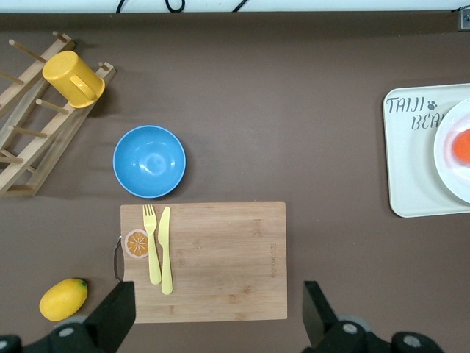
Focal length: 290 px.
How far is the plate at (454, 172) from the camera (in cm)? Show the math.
True span: about 17.1 cm
Opposite edges: (452, 109), (452, 191)
Span in the image = 191 - 109 = 82 px
Depth = focal length * true span / span in the image = 290 * 17.1 / 82 = 60.5 cm
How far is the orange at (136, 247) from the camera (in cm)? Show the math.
True span: about 5.5 cm
Opposite edges: (136, 229), (136, 257)
Span in the image = 257 - 229 = 28 px
Depth = focal length * true span / span in the image = 290 * 5.5 / 28 = 57.0 cm
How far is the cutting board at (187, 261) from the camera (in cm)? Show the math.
True span: about 32.2 cm
Opposite edges: (124, 263), (286, 260)
Span in the image = sqrt((286 - 124)^2 + (263 - 260)^2) = 162 px
Depth = focal length * true span / span in the image = 290 * 32.2 / 162 = 57.6 cm
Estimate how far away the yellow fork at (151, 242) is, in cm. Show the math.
True span: about 15.8 cm
Opposite edges: (148, 204), (155, 284)
Span in the image = sqrt((155 - 148)^2 + (284 - 204)^2) = 80 px
Depth = focal length * true span / span in the image = 290 * 15.8 / 80 = 57.3 cm
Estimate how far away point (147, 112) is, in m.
0.58
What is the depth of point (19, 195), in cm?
53.2
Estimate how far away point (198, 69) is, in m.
0.58
